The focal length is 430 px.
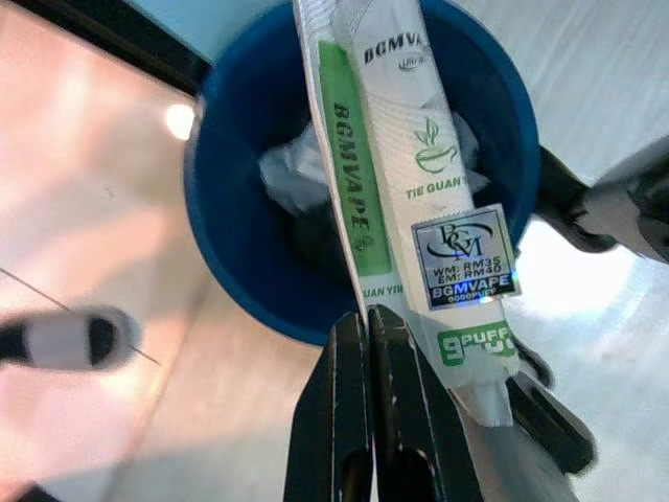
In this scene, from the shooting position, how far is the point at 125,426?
686 mm

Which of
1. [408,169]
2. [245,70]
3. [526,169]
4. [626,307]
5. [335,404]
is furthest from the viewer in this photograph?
[626,307]

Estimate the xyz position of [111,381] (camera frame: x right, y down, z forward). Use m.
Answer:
(-0.370, 0.216, 0.685)

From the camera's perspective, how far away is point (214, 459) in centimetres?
66.7

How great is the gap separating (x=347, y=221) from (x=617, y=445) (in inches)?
24.99

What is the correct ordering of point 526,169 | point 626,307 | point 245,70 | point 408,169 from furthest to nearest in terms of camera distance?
point 626,307 > point 245,70 > point 526,169 > point 408,169

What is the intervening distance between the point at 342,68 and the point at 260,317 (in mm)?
263

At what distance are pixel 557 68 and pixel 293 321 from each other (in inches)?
19.57

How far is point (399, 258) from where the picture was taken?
0.12 m

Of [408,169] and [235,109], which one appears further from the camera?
[235,109]

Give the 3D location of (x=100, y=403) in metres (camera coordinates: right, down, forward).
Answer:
(-0.389, 0.253, 0.689)

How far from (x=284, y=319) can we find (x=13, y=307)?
61.2cm

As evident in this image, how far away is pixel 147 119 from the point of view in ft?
2.17

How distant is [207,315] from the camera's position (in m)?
0.66

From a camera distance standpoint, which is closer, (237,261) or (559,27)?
(237,261)

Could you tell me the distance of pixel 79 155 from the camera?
687 mm

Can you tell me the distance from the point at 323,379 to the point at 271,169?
406 mm

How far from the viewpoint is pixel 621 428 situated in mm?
563

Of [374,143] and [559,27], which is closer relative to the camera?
[374,143]

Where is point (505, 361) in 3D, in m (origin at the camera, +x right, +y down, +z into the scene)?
(0.042, 0.028, 0.107)

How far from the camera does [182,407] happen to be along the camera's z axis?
67.0 cm

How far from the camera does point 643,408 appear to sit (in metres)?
0.56

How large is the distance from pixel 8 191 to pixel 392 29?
0.81 meters
